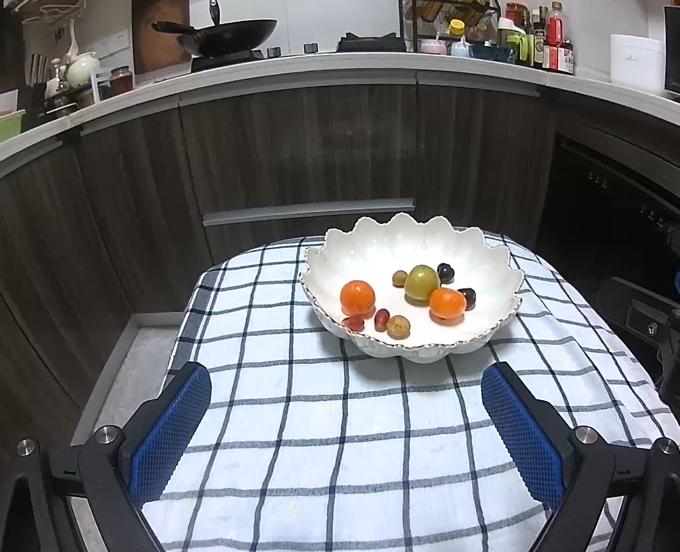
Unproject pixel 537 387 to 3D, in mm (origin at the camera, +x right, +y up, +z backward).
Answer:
(217, -124, -310)

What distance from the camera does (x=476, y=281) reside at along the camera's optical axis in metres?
0.448

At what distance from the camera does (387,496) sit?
9.37 inches

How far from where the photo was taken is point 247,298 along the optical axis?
1.540 feet

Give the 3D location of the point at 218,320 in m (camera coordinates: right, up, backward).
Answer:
(-0.164, -0.061, -0.433)

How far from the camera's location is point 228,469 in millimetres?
261

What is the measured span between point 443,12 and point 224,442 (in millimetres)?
1356

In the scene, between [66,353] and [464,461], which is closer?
[464,461]

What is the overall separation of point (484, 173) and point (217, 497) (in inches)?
35.84

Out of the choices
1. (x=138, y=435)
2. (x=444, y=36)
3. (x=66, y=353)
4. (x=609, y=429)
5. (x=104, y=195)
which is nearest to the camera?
(x=138, y=435)

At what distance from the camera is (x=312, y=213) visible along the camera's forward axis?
0.871 metres

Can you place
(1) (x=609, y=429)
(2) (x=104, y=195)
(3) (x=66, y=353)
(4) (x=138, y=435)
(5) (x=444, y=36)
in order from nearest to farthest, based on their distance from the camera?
(4) (x=138, y=435) → (1) (x=609, y=429) → (3) (x=66, y=353) → (2) (x=104, y=195) → (5) (x=444, y=36)

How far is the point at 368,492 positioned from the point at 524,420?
221 millimetres

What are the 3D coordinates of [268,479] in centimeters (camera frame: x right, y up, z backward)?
(-6.4, -18.0, -25.5)

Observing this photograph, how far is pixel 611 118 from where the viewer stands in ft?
1.619

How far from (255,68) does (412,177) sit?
477 mm

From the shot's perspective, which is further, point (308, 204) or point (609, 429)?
point (308, 204)

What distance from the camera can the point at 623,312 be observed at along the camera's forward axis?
0.335 ft

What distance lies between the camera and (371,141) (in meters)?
0.775

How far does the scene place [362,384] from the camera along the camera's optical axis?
0.346 m

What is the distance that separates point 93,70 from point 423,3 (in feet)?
4.111

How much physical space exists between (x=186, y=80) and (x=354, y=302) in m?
0.658

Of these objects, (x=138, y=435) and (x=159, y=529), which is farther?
(x=159, y=529)
